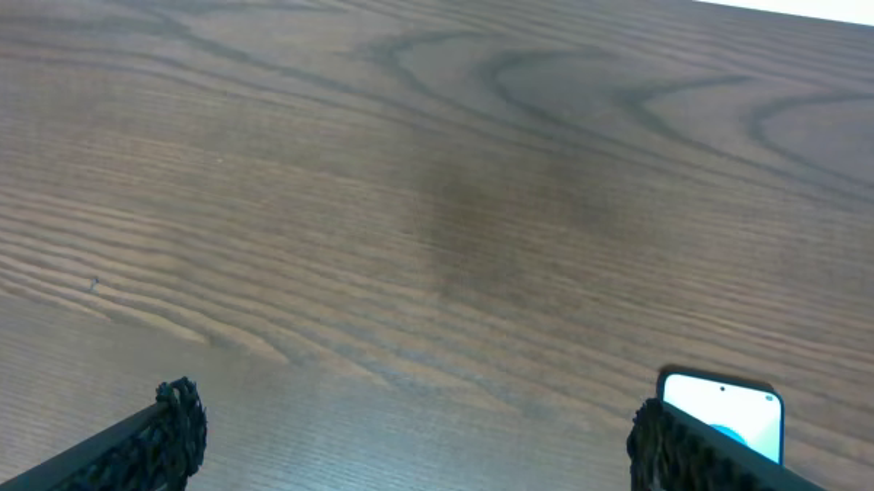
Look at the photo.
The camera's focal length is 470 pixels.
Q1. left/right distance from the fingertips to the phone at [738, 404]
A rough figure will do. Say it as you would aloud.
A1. twenty centimetres right

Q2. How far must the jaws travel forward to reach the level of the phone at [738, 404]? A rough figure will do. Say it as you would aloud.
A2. sixteen centimetres

